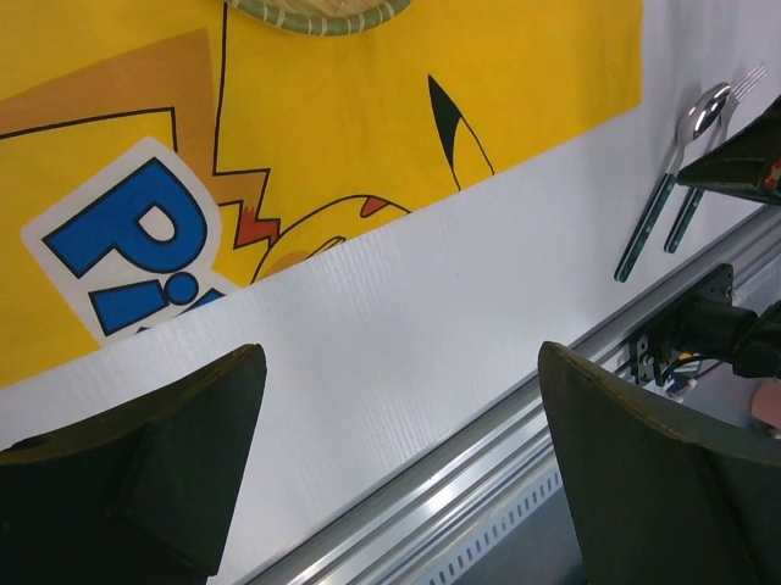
Operator: What is the Euclidean distance from the gripper fingertips to the yellow cloth @ x=337, y=134 (centimetres)? Just the number.
Robot: 17.2
